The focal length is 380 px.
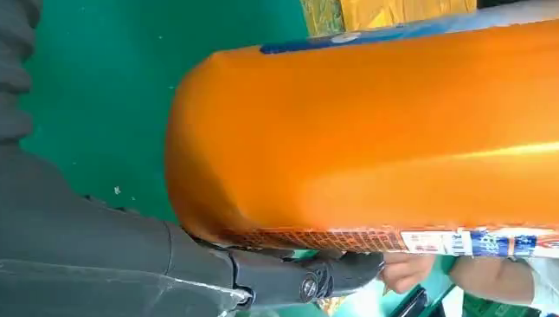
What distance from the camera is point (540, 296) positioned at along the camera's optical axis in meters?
0.70

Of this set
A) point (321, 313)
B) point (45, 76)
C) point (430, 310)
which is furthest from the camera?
point (430, 310)

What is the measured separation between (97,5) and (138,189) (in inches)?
4.66

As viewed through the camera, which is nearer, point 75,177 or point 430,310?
point 75,177

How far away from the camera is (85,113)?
215 mm

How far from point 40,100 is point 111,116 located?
37 mm

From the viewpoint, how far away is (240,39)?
255 mm

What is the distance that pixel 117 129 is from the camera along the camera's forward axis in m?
0.23

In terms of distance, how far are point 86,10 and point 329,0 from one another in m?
0.17

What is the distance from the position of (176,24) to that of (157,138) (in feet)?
0.24

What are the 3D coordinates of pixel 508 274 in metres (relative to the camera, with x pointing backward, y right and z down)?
(-0.706, 0.438, 0.223)

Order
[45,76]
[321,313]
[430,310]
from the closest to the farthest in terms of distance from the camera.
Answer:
[45,76] → [321,313] → [430,310]

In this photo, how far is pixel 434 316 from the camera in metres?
0.80

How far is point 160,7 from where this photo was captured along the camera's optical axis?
215mm

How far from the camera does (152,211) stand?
0.27 metres

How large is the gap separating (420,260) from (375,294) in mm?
119

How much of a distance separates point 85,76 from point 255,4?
11.7 centimetres

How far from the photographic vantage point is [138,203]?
262 mm

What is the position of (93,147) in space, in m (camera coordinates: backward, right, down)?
(-0.227, -0.112, -0.007)

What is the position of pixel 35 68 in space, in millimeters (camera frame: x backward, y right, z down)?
(-191, -125, -46)

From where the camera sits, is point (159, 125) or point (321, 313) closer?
point (159, 125)

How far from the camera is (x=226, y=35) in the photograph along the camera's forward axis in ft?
0.81
